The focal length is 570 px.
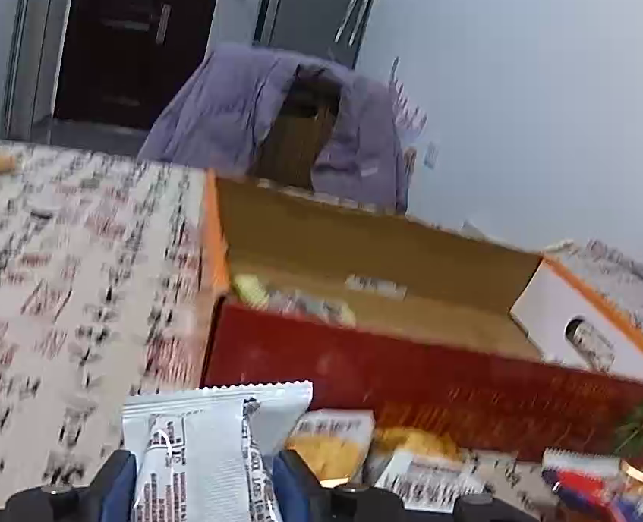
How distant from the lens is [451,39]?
6.770 ft

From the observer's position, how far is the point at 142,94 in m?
4.454

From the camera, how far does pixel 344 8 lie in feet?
9.787

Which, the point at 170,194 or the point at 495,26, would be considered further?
the point at 495,26

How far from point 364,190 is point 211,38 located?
12.163 ft

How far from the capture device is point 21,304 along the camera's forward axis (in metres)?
0.305

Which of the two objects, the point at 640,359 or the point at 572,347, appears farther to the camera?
the point at 572,347

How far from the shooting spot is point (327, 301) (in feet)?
1.439

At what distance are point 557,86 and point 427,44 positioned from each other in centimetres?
96.5

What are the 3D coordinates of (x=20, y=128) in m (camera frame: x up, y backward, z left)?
(0.978, -3.478, 2.036)

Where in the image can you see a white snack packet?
(211,494)

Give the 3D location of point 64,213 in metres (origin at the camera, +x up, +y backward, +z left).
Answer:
(0.045, -0.461, 0.222)

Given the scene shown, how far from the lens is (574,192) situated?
4.353 ft

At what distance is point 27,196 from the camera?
0.482 m

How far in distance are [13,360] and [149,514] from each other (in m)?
0.183

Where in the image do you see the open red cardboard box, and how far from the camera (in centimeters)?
(430, 382), 26.5 centimeters

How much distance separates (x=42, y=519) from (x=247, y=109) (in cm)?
121.5

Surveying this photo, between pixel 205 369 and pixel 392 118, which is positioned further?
pixel 392 118

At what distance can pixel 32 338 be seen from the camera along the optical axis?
0.279 metres
